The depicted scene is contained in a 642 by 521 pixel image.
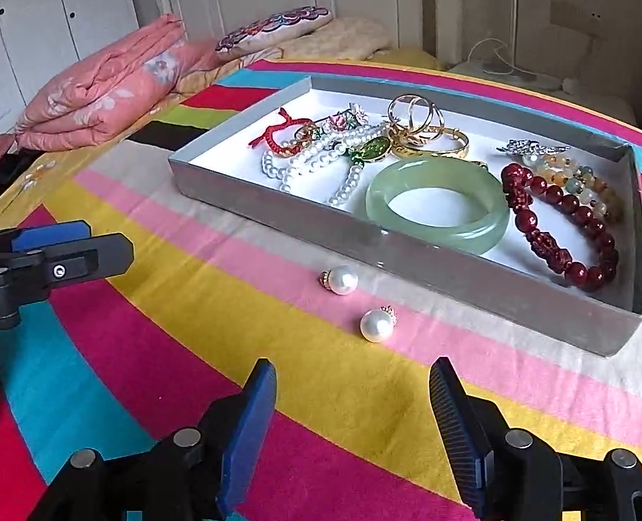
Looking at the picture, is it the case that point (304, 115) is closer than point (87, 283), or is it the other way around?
point (87, 283)

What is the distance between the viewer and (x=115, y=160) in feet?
1.17

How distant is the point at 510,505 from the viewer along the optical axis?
0.178 ft

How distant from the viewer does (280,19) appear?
89.5 cm

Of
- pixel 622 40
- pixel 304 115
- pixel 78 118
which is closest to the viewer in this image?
pixel 304 115

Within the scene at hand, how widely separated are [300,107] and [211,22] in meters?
1.55

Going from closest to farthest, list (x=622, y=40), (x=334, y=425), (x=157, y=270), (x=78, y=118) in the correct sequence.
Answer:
(x=334, y=425) < (x=157, y=270) < (x=622, y=40) < (x=78, y=118)

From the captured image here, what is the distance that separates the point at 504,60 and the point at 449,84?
2.075 feet

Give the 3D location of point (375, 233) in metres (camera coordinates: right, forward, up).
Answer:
(0.024, 0.161, 0.012)

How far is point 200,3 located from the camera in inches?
53.58

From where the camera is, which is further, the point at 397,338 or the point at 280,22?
the point at 280,22

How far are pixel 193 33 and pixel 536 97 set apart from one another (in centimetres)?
179.0

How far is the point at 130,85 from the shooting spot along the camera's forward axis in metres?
0.94

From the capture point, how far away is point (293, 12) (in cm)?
91.7

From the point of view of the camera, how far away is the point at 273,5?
3.863 feet

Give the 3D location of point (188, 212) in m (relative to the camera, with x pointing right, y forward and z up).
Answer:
(-0.094, 0.246, 0.034)

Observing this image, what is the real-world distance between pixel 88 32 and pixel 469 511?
8.300 ft

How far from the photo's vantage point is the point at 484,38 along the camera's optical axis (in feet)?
2.84

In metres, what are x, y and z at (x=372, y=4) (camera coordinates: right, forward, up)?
(0.145, 0.977, 0.840)

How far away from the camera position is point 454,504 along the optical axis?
99 mm

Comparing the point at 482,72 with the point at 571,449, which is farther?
the point at 482,72

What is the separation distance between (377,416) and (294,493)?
43 millimetres

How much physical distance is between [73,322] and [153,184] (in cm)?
14.4
